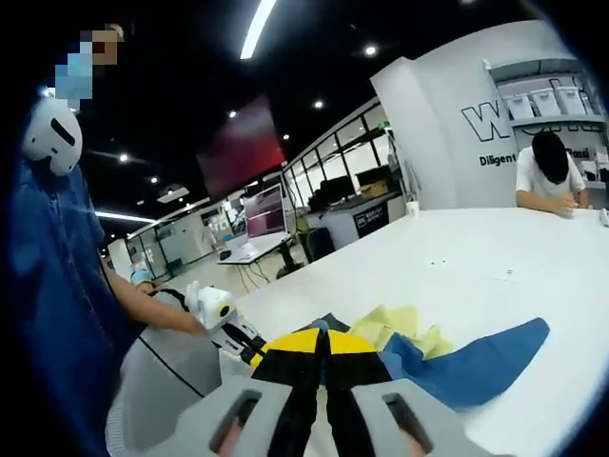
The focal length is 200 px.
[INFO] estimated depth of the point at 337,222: 2.70 metres
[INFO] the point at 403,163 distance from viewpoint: 2.47 metres
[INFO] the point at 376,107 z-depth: 3.40 metres
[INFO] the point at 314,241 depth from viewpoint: 2.86 metres
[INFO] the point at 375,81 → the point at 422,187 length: 1.83 metres
